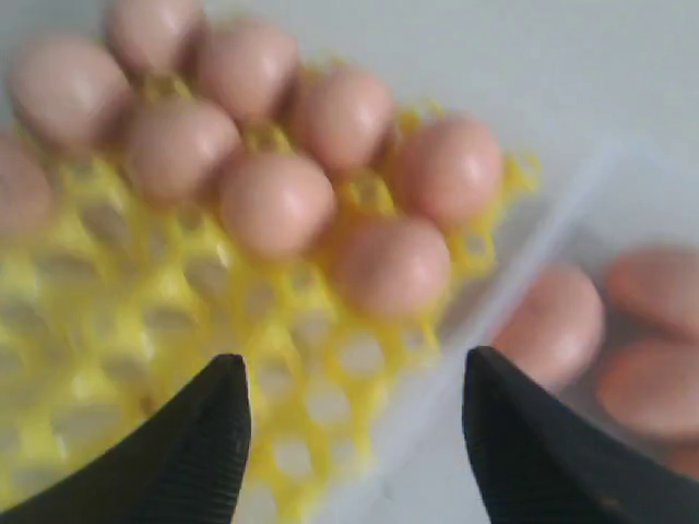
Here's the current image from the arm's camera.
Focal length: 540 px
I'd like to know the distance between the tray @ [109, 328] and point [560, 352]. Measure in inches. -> ~6.4 in
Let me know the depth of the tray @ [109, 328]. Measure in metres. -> ~0.186 m
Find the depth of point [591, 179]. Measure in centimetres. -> ~27.0 cm
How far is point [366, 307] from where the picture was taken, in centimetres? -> ~19.1 cm
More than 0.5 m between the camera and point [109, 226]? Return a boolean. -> false
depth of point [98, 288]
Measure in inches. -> ~7.6 in
